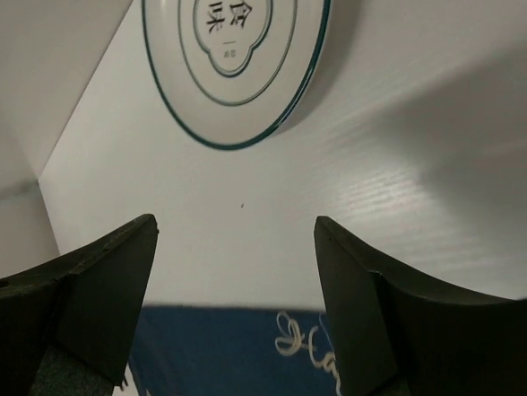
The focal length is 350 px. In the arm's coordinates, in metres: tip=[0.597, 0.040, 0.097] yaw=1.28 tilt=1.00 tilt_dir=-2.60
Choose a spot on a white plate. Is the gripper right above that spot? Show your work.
White plate: at (235, 32)
Spot straight below the gripper: (343, 188)
Error right in the picture: about -0.091 m
Error up in the picture: about 0.091 m
Picture right, in the arm's axes = (cos(yaw), sin(yaw)) = (cos(1.28), sin(1.28)) = (0.287, 0.958)
Picture up, in the arm's axes = (-sin(yaw), cos(yaw)) = (-0.958, 0.287)
Move = error right * picture right + error up * picture up = -0.091 * (0.287, 0.958) + 0.091 * (-0.958, 0.287) = (-0.113, -0.061) m
Target = tip + move = (0.597, 0.040) + (-0.113, -0.061) = (0.484, -0.021) m
Length of the move = sqrt((-0.113)^2 + (-0.061)^2) = 0.128 m
Lined up (within 0.02 m)? 0.128 >= 0.02, so no
